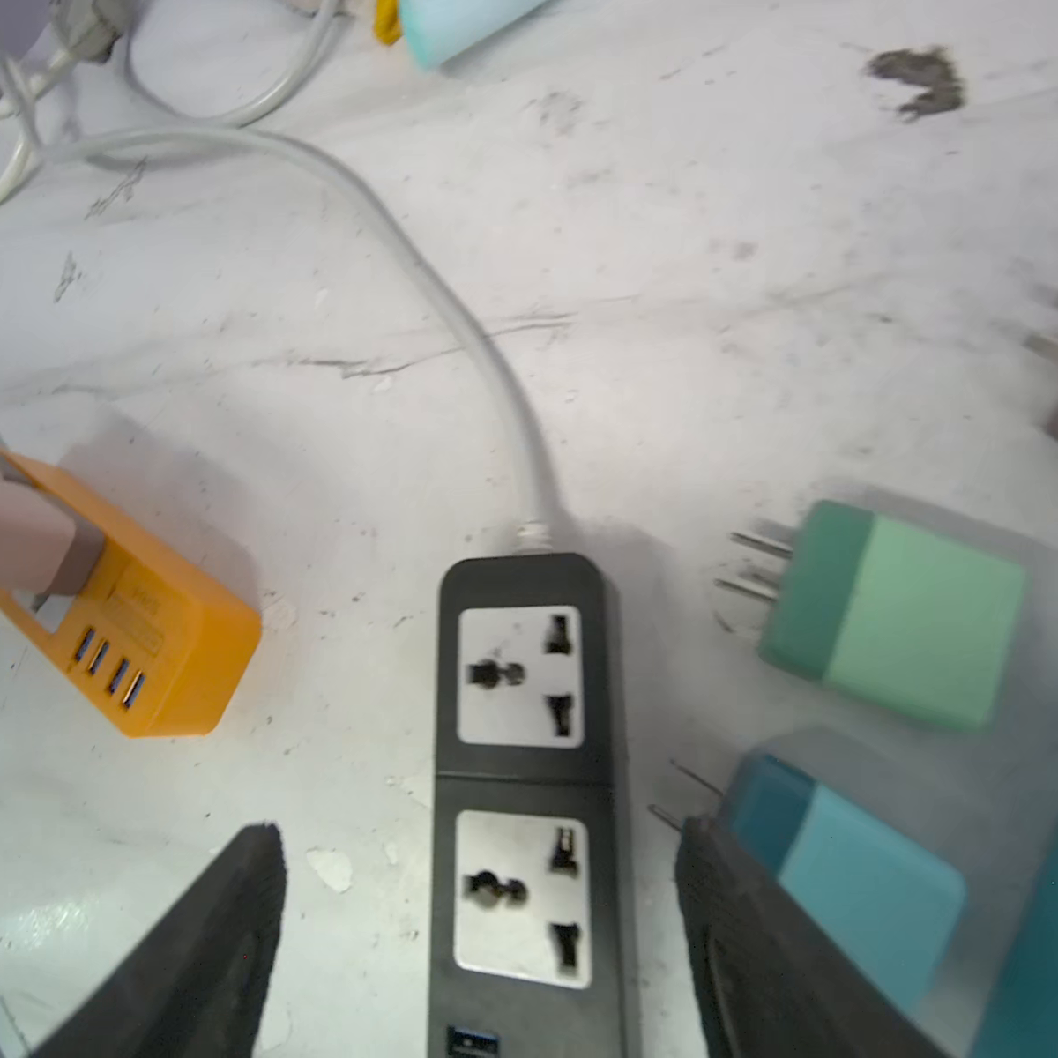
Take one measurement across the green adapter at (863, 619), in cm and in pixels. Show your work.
Real span ≈ 4.0 cm
Edges: (839, 689), (898, 521)
Span in pixels = √((898 - 839)² + (689 - 521)²) = 178 px
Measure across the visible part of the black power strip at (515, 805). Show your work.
Real span ≈ 4.9 cm
Edges: (435, 805), (621, 805)
Span in pixels = 621 - 435 = 186 px
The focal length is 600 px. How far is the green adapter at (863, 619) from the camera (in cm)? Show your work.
Distance from the camera = focal length · real span / span in pixels = 600 · 4.0 / 178 = 13.5 cm
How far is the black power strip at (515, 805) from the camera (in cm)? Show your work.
Distance from the camera = focal length · real span / span in pixels = 600 · 4.9 / 186 = 15.8 cm
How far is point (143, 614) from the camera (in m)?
0.212
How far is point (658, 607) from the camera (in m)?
0.183
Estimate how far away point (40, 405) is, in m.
0.312
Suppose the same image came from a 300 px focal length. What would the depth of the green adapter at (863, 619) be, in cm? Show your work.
Distance from the camera = focal length · real span / span in pixels = 300 · 4.0 / 178 = 6.7 cm
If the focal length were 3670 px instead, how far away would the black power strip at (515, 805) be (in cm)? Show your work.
Distance from the camera = focal length · real span / span in pixels = 3670 · 4.9 / 186 = 96.7 cm
